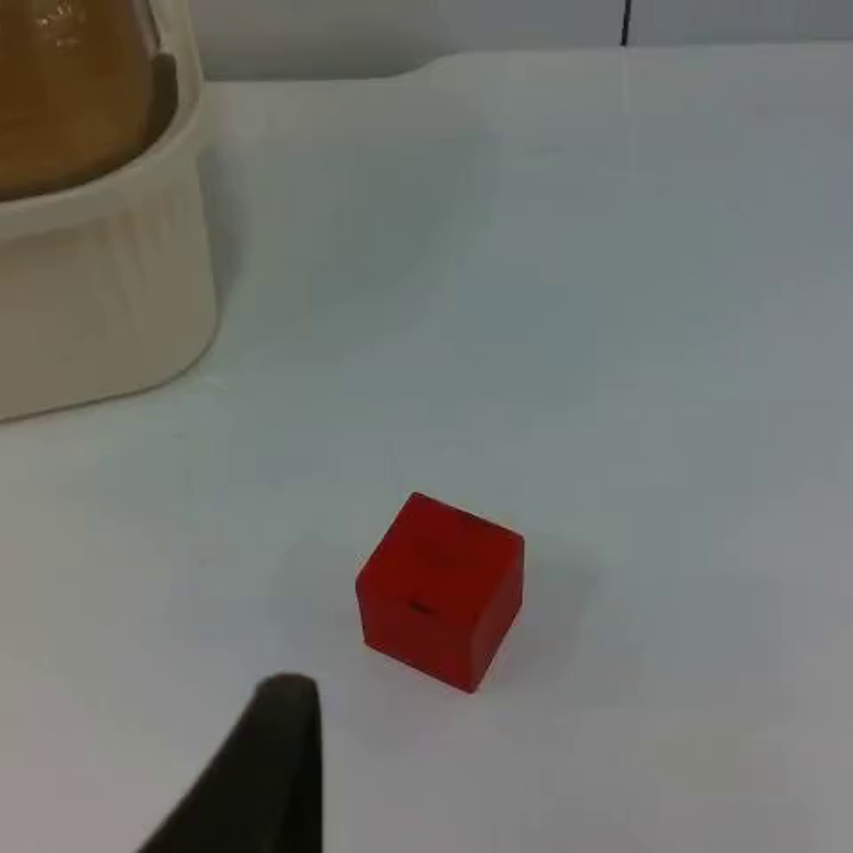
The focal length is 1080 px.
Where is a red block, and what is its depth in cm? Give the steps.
Location: (443, 590)
Edge pixels: (405, 662), (476, 515)
Apparent size = sqrt((476 - 405)**2 + (662 - 515)**2) = 163 px
Physical size ~ 6.4 cm
Distance from the camera = focal length * physical size / apparent size = 1080 * 6.4 / 163 = 42.4 cm
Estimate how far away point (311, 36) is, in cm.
73.6
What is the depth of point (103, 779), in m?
0.410
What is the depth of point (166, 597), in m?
0.461
